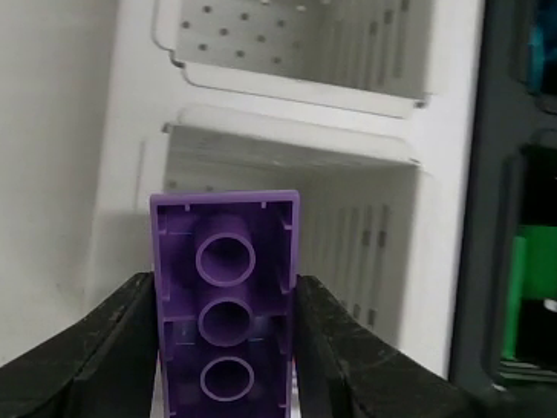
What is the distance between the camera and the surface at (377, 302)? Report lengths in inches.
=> 7.6 in from the camera.
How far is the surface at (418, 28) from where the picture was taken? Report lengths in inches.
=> About 7.4 in.
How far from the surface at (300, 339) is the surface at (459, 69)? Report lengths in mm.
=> About 102 mm apart.
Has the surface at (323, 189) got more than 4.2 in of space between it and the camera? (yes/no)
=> Yes
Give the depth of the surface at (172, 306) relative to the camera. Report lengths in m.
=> Estimated at 0.138 m.
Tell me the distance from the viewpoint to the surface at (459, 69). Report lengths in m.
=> 0.184 m, roughly.
